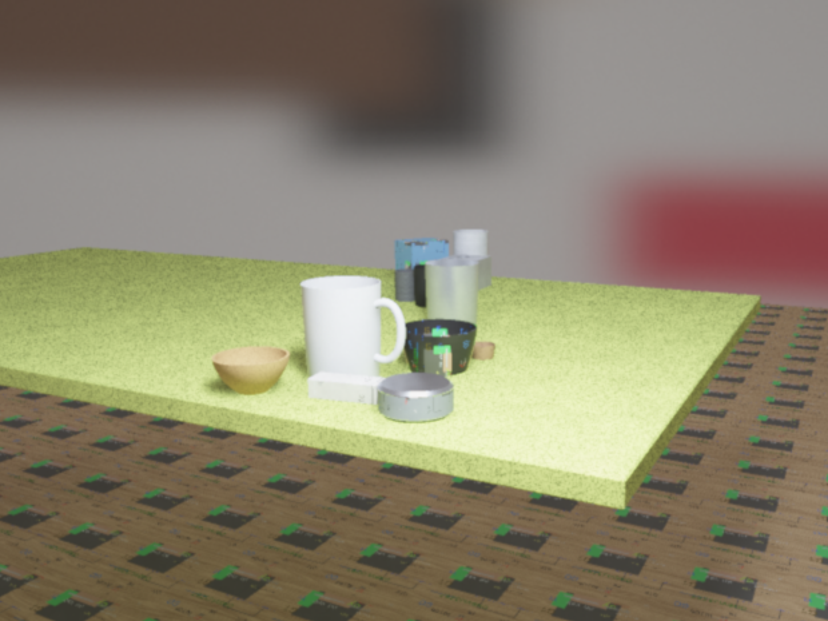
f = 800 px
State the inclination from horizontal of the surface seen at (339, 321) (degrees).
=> about 89°
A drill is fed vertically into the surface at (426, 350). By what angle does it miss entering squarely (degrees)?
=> about 78°
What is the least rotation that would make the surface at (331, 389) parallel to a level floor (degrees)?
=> about 90°
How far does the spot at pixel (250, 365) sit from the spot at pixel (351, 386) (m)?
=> about 0.120 metres
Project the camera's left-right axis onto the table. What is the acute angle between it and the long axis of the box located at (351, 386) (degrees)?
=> about 21°
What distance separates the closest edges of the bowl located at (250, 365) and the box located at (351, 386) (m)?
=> about 0.037 metres
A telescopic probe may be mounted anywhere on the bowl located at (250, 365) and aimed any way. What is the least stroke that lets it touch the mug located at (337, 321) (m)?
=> about 0.026 metres
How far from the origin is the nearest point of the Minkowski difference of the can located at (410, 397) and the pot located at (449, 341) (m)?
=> about 0.091 metres
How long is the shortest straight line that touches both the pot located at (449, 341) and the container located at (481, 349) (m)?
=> about 0.021 metres
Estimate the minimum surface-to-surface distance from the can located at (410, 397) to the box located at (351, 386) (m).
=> about 0.010 metres
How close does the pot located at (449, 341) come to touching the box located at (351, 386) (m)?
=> about 0.092 metres
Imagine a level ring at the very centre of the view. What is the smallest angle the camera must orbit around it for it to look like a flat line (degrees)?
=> about 11°
